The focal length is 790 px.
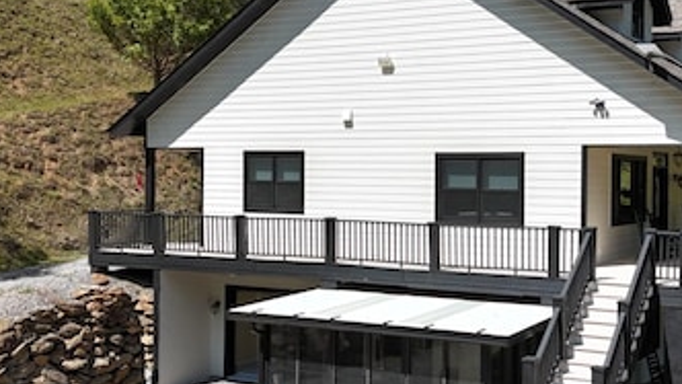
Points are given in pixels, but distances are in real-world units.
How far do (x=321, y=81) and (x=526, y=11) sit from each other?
16.0 feet

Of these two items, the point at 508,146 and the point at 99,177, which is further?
the point at 99,177

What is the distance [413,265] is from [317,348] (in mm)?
2598

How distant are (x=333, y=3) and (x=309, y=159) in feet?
11.4

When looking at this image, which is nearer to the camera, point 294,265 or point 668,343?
point 668,343

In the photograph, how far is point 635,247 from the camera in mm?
16602

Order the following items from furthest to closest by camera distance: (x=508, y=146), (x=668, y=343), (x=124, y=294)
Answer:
(x=124, y=294) → (x=508, y=146) → (x=668, y=343)

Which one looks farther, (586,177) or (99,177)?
(99,177)

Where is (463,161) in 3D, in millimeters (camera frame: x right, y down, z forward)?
(2499, -628, 15819)

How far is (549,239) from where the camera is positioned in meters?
13.3

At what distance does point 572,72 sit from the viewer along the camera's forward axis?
14.5 metres

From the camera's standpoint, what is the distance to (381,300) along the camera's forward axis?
48.2ft

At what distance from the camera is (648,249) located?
12.4 metres

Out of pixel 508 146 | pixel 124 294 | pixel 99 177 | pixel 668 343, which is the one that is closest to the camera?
pixel 668 343

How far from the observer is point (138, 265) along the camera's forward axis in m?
18.1

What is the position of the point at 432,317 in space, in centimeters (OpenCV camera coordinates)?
(153, 208, 1299)

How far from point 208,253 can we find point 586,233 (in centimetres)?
839

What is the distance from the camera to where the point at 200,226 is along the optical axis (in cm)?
1823

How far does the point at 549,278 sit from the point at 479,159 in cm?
324

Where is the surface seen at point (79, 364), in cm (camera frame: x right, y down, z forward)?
(-526, 350, 1663)

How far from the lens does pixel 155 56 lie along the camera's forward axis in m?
30.7

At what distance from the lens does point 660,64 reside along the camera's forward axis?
13.0 metres

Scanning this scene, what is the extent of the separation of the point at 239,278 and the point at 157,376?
9.22 feet
